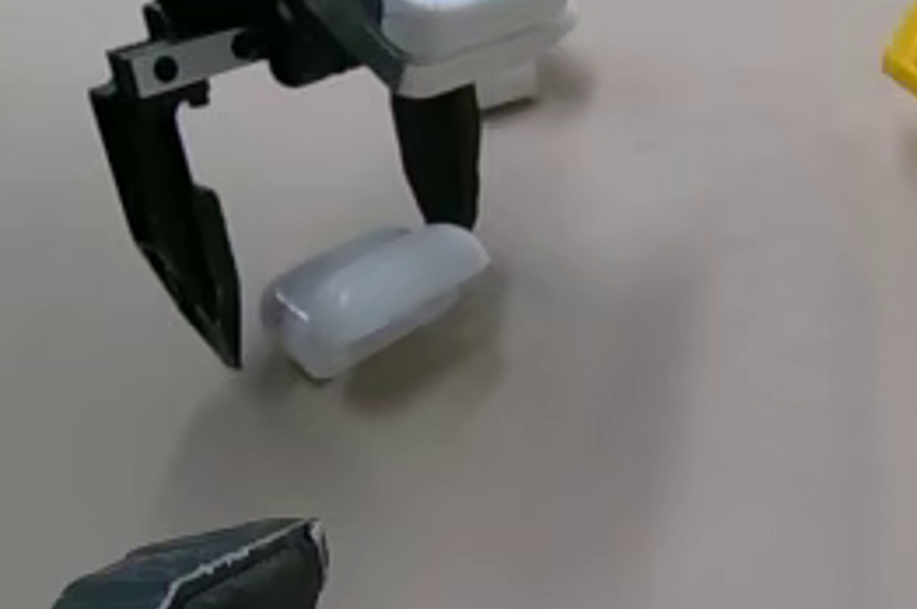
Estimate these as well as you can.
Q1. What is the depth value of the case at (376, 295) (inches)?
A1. around 14.4 in

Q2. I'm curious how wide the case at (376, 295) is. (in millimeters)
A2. around 29 mm

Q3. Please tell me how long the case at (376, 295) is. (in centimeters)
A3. around 6.0 cm

